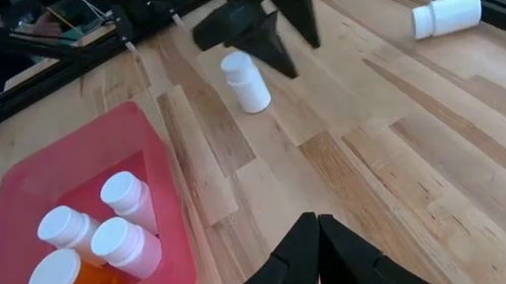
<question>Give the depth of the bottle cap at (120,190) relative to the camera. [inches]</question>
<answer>12.2 inches</answer>
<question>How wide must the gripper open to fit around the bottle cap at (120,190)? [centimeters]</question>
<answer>3.3 centimeters</answer>
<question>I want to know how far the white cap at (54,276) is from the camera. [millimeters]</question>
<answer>279 millimeters</answer>
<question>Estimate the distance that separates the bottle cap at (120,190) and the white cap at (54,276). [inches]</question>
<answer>3.5 inches</answer>
